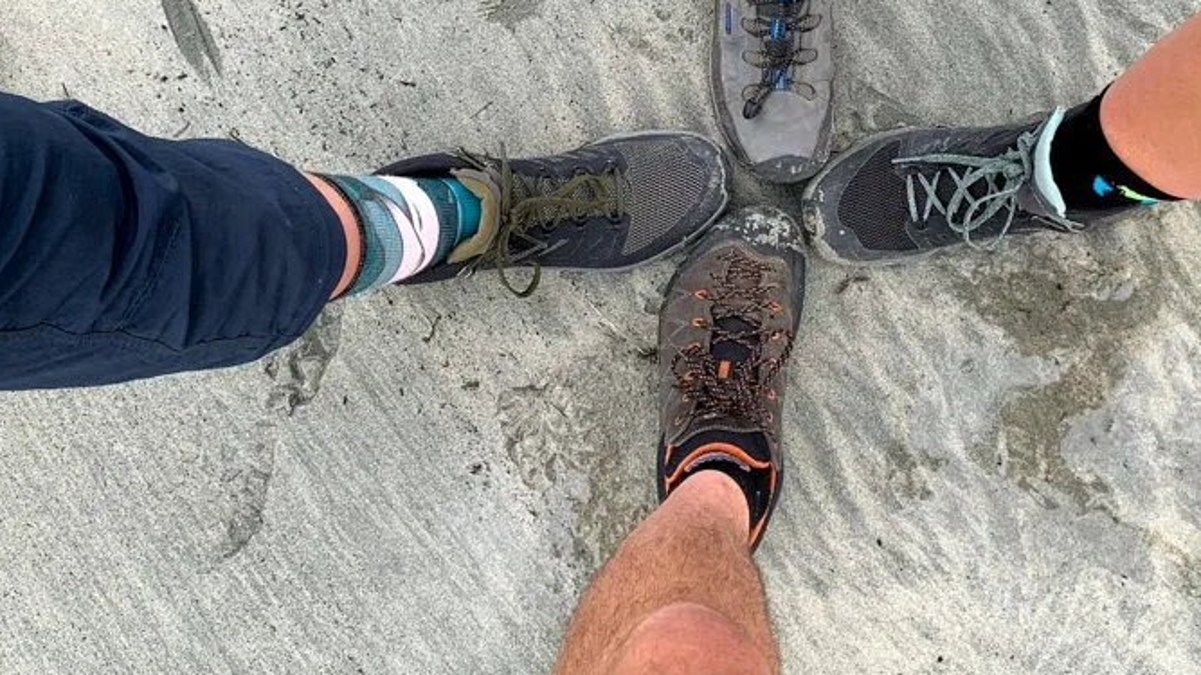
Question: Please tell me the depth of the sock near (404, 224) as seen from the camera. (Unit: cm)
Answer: Maybe 91.8 centimeters.

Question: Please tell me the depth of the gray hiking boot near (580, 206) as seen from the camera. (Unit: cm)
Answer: Maybe 102.3 centimeters.

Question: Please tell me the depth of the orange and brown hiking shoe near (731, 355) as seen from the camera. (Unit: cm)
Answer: Maybe 102.8 centimeters.

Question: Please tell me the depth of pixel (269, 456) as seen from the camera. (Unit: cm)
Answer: Maybe 104.7 centimeters.

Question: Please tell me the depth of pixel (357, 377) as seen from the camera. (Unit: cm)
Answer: Maybe 105.2 centimeters.

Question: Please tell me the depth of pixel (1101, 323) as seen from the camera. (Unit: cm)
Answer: Maybe 106.0 centimeters.

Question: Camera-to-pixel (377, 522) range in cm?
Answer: Its depth is about 104.4 centimeters.

